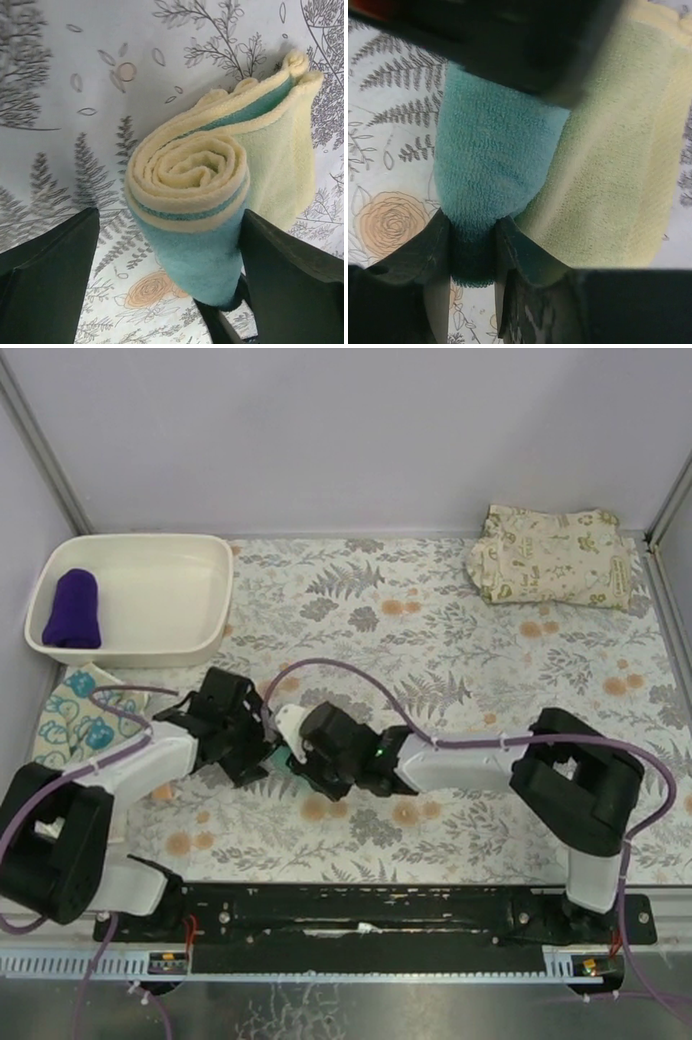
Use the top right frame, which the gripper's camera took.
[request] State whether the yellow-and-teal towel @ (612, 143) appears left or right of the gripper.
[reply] right
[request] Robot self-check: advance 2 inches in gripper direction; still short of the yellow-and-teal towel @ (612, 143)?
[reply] no
